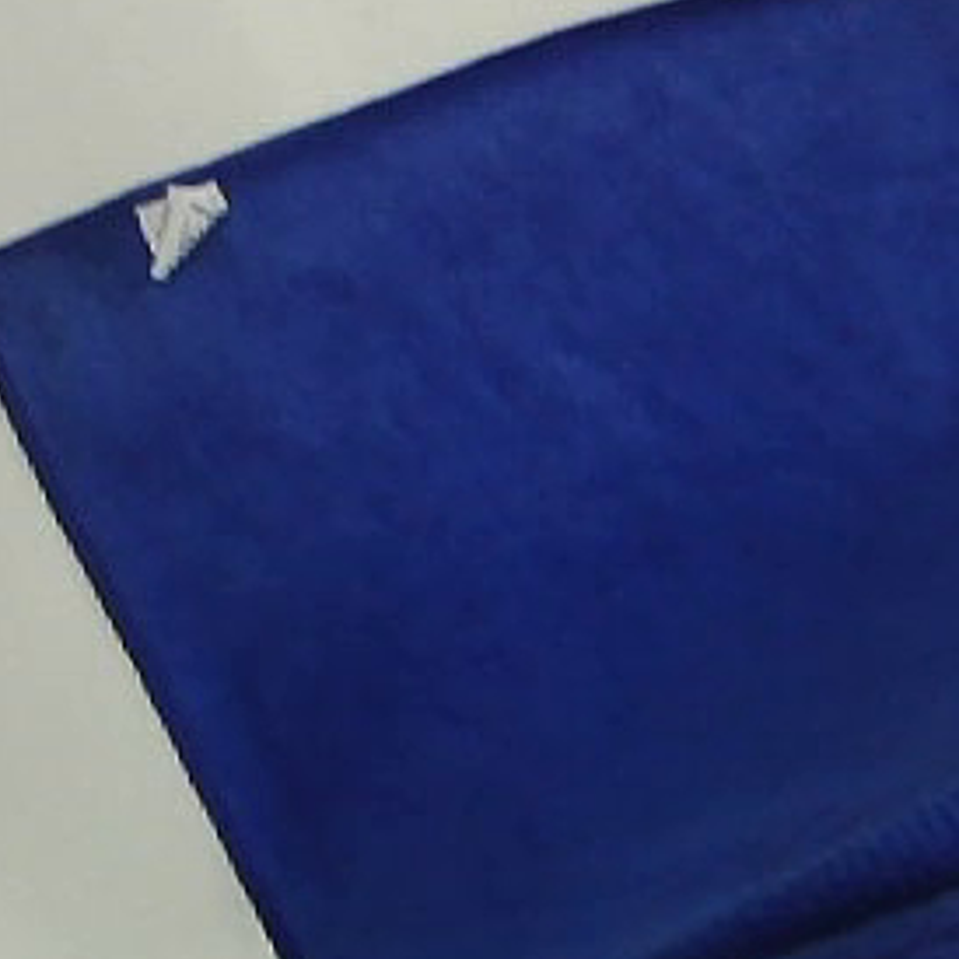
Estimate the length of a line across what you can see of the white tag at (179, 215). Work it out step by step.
Physical size ≈ 2.7 cm
Edge pixels: (147, 248), (211, 184)
Size in pixels = sqrt((211 - 147)^2 + (248 - 184)^2) = 91 px
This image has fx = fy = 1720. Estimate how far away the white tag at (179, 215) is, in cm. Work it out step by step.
Distance = focal length * physical size / size in pixels = 1720 * 2.7 / 91 = 51.0 cm
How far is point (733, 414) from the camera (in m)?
0.496
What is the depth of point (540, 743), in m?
0.467
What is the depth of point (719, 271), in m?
0.506
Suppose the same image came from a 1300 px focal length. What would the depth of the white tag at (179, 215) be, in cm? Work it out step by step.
Distance = focal length * physical size / size in pixels = 1300 * 2.7 / 91 = 38.6 cm
